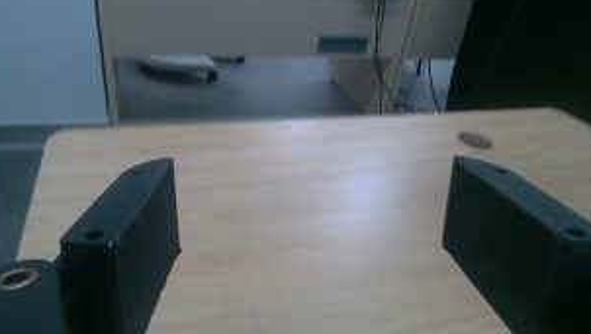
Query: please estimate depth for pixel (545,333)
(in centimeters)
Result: 7.6 cm
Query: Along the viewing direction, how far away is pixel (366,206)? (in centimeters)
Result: 43.8 cm
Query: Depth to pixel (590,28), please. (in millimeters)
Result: 1357 mm
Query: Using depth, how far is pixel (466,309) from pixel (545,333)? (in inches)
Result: 11.6 in
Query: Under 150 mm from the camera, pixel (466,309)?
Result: no
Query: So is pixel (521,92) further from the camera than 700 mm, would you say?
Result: yes
